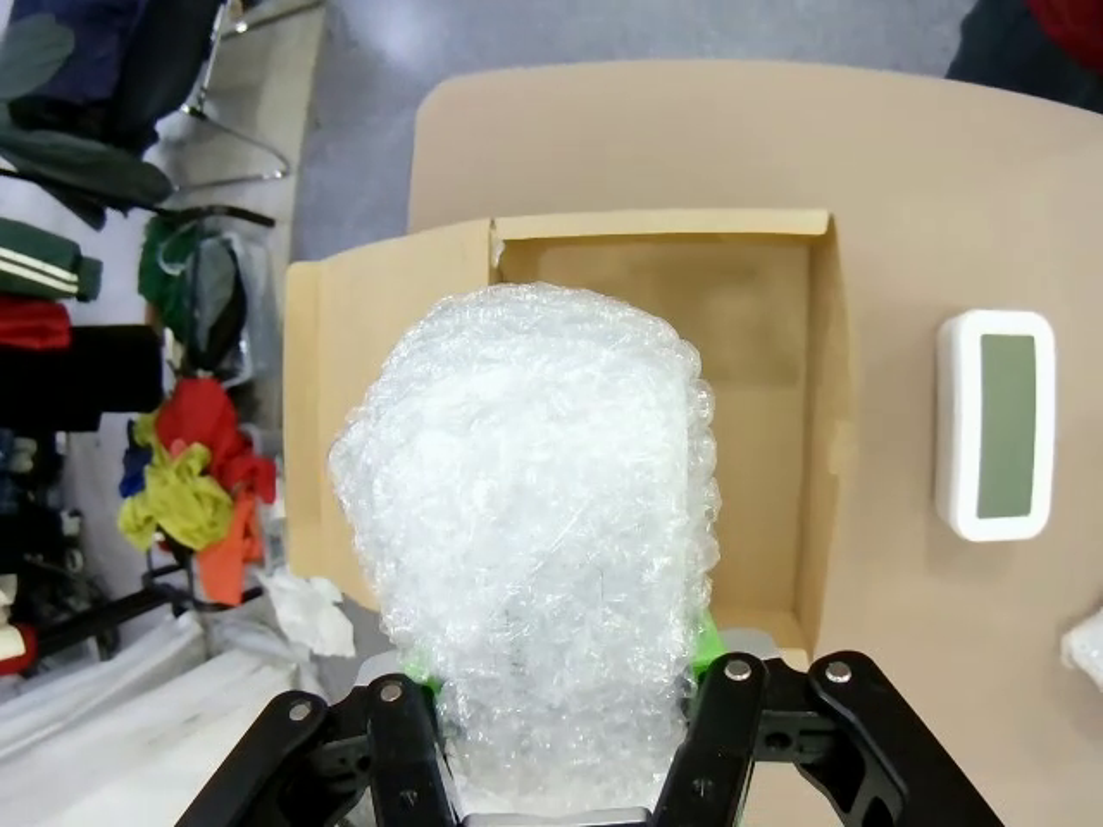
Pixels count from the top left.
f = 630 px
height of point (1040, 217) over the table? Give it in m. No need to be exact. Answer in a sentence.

Measured up from the table, point (1040, 217) is at 0.00 m.

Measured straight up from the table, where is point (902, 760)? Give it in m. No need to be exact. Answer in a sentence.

Point (902, 760) is 0.32 m above the table.

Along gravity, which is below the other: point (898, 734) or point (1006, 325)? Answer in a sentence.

Of point (898, 734) and point (1006, 325), point (1006, 325) is lower.

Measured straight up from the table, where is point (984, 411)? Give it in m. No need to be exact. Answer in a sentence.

Measured up from the table, point (984, 411) is at 0.05 m.

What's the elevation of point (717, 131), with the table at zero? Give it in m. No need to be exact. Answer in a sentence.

Point (717, 131) is 0.00 m above the table.

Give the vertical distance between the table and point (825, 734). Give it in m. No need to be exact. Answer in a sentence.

Measured up from the table, point (825, 734) is at 0.31 m.

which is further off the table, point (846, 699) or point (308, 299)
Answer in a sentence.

Of point (846, 699) and point (308, 299), point (846, 699) is higher.

